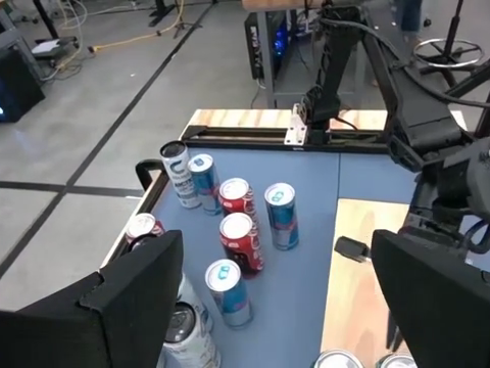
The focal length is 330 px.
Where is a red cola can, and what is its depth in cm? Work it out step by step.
Location: (238, 229)
Endpoints: (225, 248), (258, 242)
Size in pixels = √((258 − 225)² + (248 − 242)²) = 34 px
Actual size ≈ 5.8 cm
Depth = focal length × actual size / size in pixels = 330 × 5.8 / 34 = 56.3 cm
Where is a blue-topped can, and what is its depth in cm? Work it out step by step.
Location: (279, 193)
Endpoints: (268, 218), (296, 215)
Size in pixels = √((296 − 268)² + (218 − 215)²) = 28 px
Actual size ≈ 4.9 cm
Depth = focal length × actual size / size in pixels = 330 × 4.9 / 28 = 57.8 cm
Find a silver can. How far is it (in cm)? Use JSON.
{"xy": [190, 347], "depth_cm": 40.1}
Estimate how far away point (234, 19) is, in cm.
394.8
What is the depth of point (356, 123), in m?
0.91
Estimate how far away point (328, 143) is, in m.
0.84
